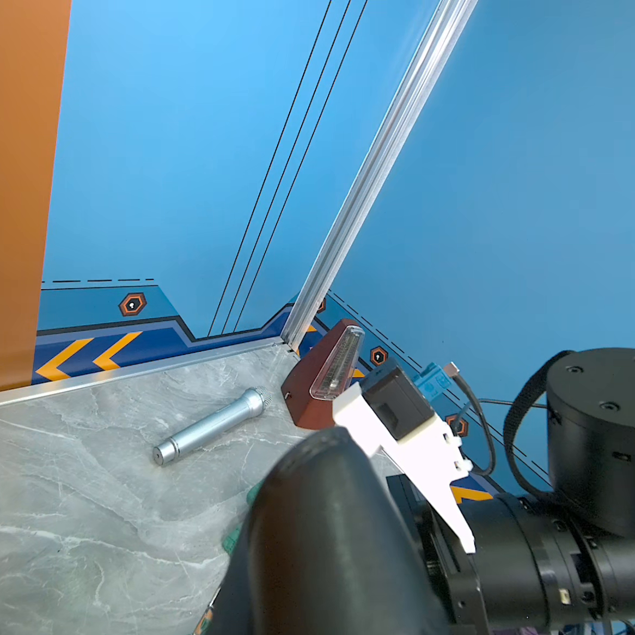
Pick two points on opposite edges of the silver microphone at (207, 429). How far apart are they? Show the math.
Real size ≈ 22.1 cm
Edges: (155, 462), (268, 392)
Size in pixels = sqrt((268 - 155)^2 + (462 - 392)^2) = 133 px
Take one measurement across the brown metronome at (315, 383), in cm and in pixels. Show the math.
Real size ≈ 19.7 cm
Edges: (300, 426), (337, 322)
Size in pixels = sqrt((337 - 300)^2 + (426 - 322)^2) = 110 px
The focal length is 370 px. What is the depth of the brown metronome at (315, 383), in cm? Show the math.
Depth = focal length * real size / size in pixels = 370 * 19.7 / 110 = 66.3 cm
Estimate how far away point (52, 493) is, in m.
0.431
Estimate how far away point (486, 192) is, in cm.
66.2
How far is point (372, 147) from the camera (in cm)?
76.5
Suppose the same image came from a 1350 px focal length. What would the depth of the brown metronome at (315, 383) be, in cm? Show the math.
Depth = focal length * real size / size in pixels = 1350 * 19.7 / 110 = 241.8 cm
